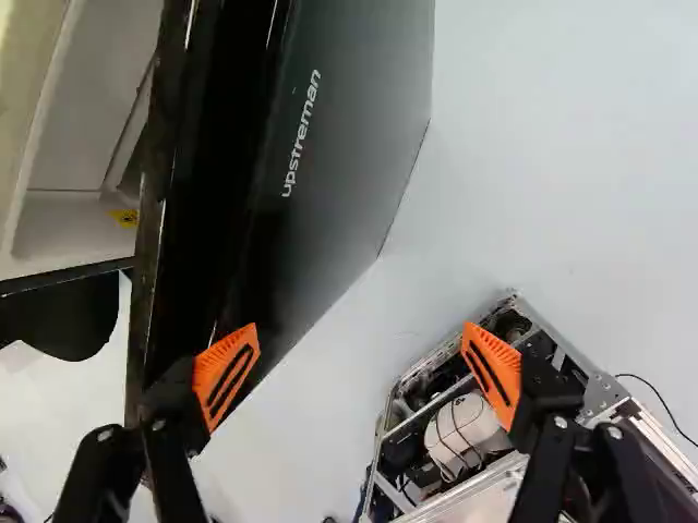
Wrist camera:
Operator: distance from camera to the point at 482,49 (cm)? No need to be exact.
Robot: 71 cm
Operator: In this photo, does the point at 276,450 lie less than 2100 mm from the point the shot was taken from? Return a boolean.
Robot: True
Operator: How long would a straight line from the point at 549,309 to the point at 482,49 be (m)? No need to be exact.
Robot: 0.79 m
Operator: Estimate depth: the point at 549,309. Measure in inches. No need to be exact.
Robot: 32 in
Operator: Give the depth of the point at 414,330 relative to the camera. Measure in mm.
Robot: 937 mm
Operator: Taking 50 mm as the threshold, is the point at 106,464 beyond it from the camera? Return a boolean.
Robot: True
